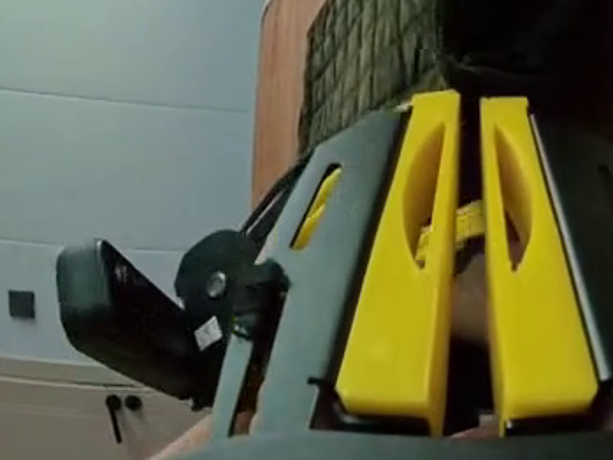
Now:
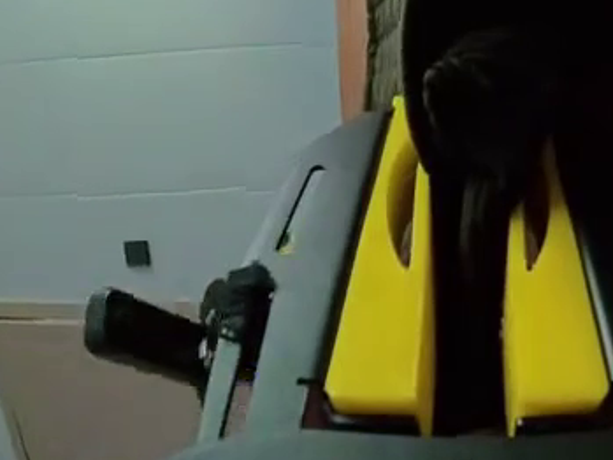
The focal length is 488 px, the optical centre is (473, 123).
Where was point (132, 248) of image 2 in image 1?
[16, 298]
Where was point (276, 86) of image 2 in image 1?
[179, 149]
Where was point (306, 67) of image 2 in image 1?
[211, 134]
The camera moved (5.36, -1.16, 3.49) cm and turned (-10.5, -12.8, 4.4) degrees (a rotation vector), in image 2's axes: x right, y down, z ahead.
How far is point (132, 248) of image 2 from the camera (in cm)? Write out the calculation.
Same point in image 1: (16, 298)
Lens distortion: too large to triangulate
Estimated depth ≈ 156.9 cm
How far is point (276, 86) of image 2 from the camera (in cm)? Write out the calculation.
Same point in image 1: (179, 149)
Lens distortion: too large to triangulate
Estimated depth ≈ 182.5 cm
